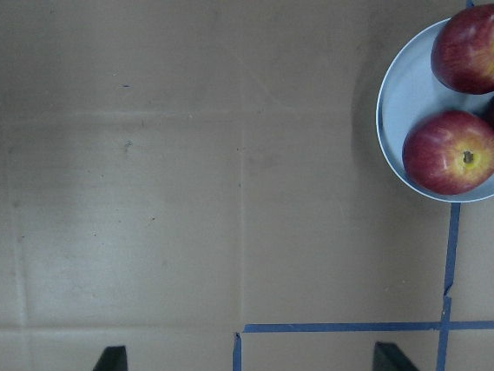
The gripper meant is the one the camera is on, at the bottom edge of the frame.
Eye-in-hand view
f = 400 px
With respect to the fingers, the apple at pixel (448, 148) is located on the right.
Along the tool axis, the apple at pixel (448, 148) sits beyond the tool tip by 21 cm.
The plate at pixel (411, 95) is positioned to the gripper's right.
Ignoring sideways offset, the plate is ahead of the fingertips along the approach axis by 27 cm.
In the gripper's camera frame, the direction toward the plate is up.
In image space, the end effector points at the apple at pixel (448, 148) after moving up.
